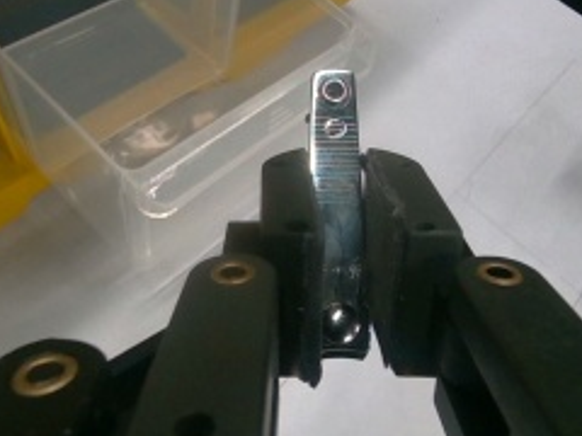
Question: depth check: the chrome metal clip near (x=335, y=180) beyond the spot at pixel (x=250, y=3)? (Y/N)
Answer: N

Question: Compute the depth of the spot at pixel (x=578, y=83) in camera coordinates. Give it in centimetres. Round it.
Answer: about 40 centimetres

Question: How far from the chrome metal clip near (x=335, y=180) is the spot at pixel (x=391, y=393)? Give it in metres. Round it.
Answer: about 0.17 metres

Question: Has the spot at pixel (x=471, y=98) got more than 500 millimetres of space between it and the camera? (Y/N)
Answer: N

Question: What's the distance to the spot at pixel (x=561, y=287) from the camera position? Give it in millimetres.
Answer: about 300 millimetres

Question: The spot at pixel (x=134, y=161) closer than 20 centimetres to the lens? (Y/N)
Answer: N

